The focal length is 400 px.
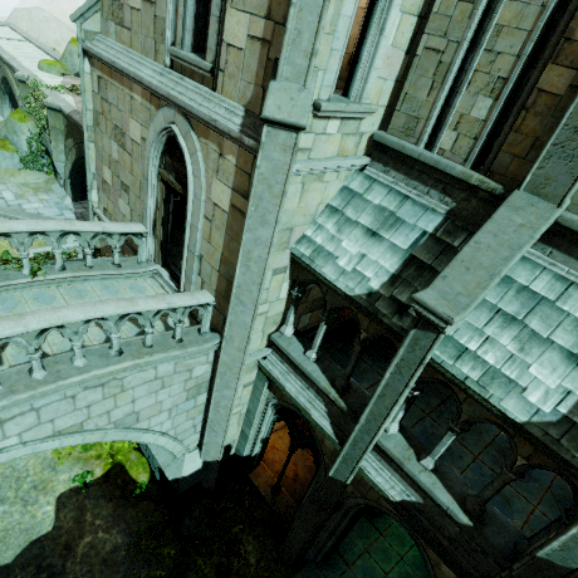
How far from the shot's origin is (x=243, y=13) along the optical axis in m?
6.52

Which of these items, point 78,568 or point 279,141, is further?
point 78,568

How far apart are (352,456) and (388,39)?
777cm

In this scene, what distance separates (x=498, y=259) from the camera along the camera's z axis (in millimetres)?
6150

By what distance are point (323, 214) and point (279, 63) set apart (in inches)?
122

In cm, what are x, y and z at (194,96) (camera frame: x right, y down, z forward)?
(-182, -362, 771)

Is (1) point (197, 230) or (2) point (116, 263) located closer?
(1) point (197, 230)

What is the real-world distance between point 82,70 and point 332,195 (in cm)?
773

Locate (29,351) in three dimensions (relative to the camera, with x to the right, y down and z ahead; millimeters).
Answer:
(-4156, 1000, 6061)

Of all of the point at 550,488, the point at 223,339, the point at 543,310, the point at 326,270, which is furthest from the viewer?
the point at 550,488

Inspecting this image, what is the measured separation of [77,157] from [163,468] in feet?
53.2

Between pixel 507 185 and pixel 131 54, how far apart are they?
8.24 metres

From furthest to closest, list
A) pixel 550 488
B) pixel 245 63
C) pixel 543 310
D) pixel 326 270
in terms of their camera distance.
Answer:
pixel 550 488 → pixel 326 270 → pixel 245 63 → pixel 543 310

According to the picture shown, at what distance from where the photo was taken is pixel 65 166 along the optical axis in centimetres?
2133

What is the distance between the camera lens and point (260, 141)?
20.5 ft

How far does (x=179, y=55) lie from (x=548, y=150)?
6.52 metres

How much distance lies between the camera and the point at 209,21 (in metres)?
7.19

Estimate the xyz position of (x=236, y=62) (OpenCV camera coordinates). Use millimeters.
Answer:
(-898, -3746, 6878)

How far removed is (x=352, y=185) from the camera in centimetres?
833

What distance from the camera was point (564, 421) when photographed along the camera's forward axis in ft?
18.6

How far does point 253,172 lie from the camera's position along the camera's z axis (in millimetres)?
6890

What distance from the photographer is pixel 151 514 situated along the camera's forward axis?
11.1 metres

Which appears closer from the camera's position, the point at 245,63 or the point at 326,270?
the point at 245,63
